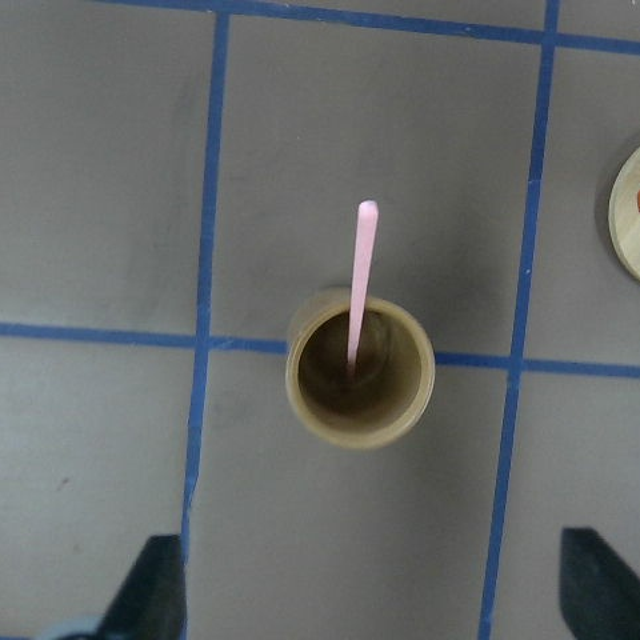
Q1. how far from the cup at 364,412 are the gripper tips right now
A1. 229 mm, roughly.

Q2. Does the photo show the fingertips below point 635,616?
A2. No.

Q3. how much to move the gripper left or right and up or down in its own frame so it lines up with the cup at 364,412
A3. It's 14 mm right and 26 mm down.

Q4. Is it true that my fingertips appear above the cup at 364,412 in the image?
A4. No.

